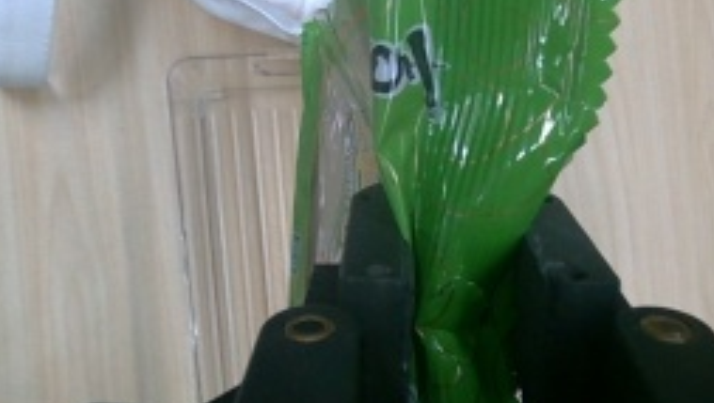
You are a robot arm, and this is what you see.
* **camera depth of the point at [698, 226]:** 0.352 m
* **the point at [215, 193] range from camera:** 0.318 m
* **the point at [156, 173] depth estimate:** 0.314 m
